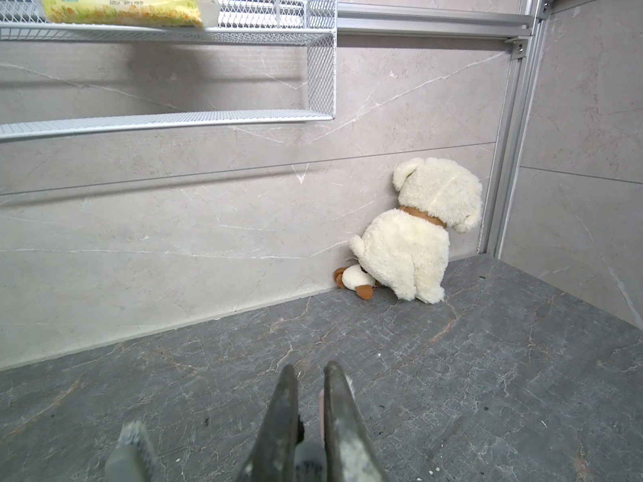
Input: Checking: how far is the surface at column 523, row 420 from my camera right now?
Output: 11.7 in
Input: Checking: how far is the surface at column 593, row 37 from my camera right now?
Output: 17.3 in
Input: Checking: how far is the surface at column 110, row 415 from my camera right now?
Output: 12.2 in
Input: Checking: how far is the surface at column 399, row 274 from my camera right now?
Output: 17.4 in
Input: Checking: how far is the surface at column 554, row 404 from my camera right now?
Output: 12.3 in
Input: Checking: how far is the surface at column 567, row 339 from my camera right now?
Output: 15.6 in
